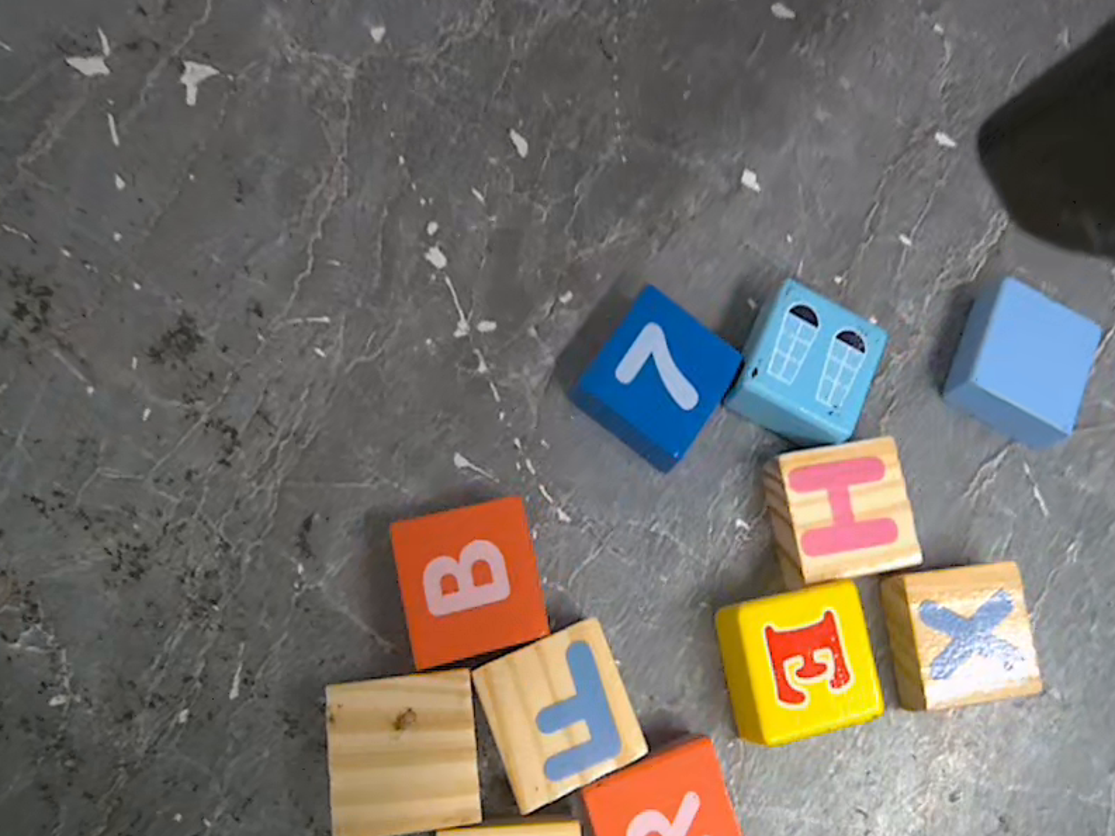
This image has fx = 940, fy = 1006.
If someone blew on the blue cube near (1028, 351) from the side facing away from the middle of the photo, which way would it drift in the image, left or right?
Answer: left
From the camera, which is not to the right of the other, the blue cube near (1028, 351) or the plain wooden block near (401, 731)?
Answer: the plain wooden block
